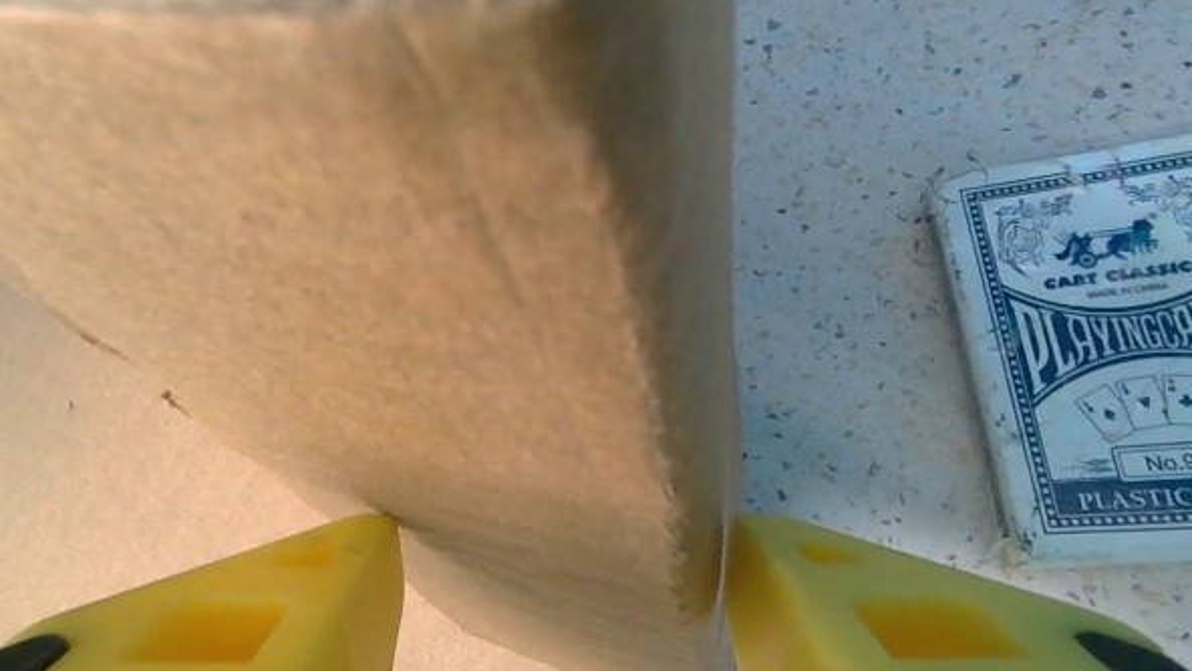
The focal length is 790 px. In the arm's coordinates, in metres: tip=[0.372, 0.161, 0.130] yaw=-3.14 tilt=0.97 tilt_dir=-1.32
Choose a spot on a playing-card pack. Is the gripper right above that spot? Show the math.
Playing-card pack: pixel (1072, 353)
Where the gripper would land: (562, 552)
Offset right in the image ≈ 0.083 m
Offset up in the image ≈ 0.046 m
Image right, in the arm's axes = (cos(yaw), sin(yaw)) = (cos(-3.14), sin(-3.14)) = (-1.000, -0.002)
Image up, in the arm's axes = (-sin(yaw), cos(yaw)) = (0.002, -1.000)
Move = offset right × image right + offset up × image up = 0.083 × (-1.000, -0.002) + 0.046 × (0.002, -1.000) = (-0.083, -0.046) m
Goal = tip + move = (0.372, 0.161) + (-0.083, -0.046) = (0.289, 0.115) m
Length of the move = √((-0.083)² + (-0.046)²) = 0.095 m
Lined up (within 0.02 m)? 0.095 ≥ 0.02, so no
